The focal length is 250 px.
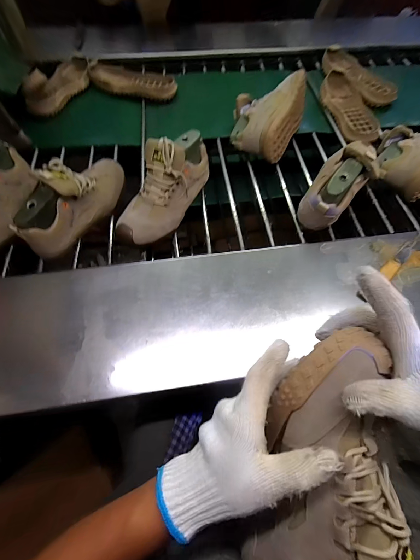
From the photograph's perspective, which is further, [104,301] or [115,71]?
[115,71]

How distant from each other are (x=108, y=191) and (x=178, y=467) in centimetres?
52.8

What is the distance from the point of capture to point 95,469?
93.8cm

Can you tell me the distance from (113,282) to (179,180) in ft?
0.813

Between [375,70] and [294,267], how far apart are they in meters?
0.964

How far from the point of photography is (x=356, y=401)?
210mm

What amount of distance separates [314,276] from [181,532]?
0.427m

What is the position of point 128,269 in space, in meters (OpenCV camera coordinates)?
(-0.155, -0.019, 0.484)

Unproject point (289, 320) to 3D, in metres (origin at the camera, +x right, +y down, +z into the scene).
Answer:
(0.140, 0.072, 0.449)

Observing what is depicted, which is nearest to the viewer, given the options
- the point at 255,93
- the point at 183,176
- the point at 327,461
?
the point at 327,461

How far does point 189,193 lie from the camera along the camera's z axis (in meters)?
0.560

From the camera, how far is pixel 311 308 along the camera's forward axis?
1.519ft

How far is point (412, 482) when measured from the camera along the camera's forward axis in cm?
93.1

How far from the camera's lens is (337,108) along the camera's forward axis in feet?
2.505

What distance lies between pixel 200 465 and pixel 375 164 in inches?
22.70

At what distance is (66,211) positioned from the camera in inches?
19.77

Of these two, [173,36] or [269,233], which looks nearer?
[269,233]

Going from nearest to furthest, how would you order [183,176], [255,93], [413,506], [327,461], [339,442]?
[327,461] < [339,442] < [183,176] < [255,93] < [413,506]

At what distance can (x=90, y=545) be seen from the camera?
231mm

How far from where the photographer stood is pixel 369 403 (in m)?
0.209

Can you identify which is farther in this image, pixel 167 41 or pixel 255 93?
pixel 167 41

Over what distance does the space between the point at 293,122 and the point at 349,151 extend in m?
0.237

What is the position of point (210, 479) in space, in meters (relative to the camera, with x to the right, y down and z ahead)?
(0.000, 0.177, 0.226)
